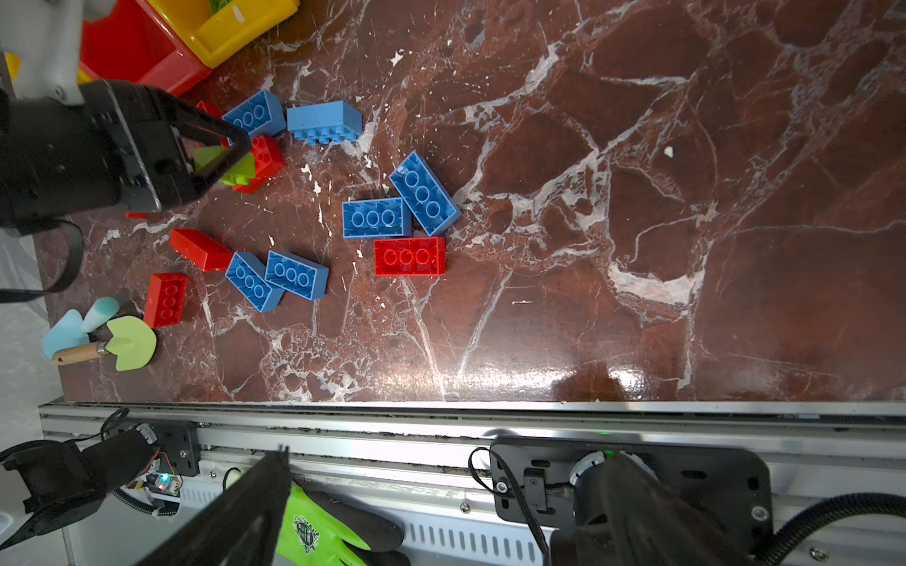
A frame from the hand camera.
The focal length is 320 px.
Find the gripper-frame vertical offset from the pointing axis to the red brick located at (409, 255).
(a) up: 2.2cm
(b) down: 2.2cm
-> b
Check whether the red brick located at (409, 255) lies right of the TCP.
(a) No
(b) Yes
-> a
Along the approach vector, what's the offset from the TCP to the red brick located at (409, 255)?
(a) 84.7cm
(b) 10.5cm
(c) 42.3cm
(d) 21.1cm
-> d
